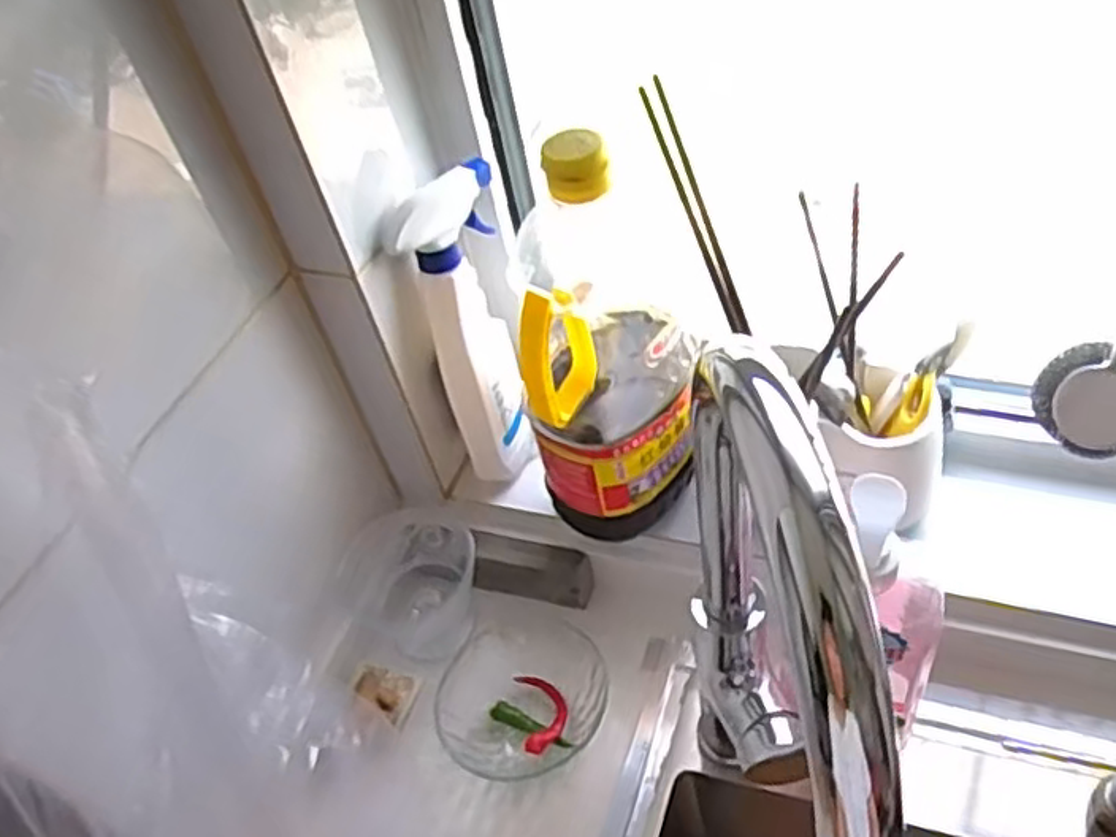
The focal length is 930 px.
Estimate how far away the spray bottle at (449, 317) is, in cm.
68.5
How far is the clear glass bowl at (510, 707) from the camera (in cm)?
67.1
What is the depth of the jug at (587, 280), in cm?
61.6
